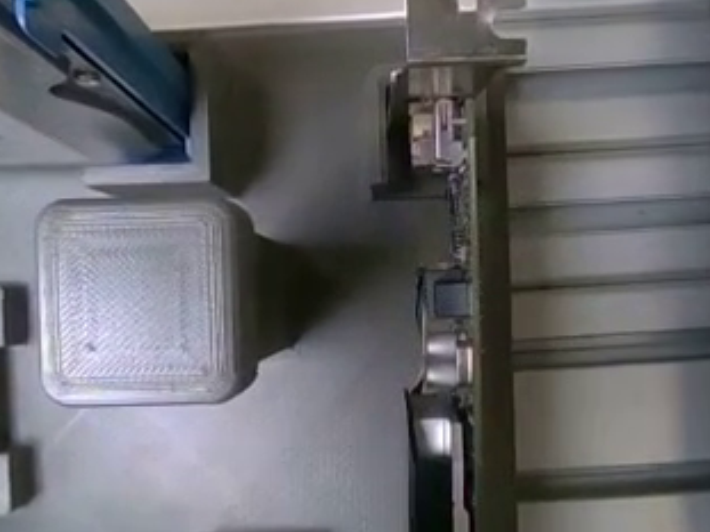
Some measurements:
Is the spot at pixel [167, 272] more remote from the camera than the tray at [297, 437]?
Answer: Nope.
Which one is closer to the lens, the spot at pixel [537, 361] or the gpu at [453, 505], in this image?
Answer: It looks like the gpu at [453, 505] is nearer.
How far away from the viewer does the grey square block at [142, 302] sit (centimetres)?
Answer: The depth is 12.5 centimetres.
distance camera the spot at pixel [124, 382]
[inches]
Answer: It's 4.9 inches away.
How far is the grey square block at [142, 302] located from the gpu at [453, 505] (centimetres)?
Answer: Straight line: 9.0 centimetres.
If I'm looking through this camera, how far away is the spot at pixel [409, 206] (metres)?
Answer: Maybe 0.262 metres.
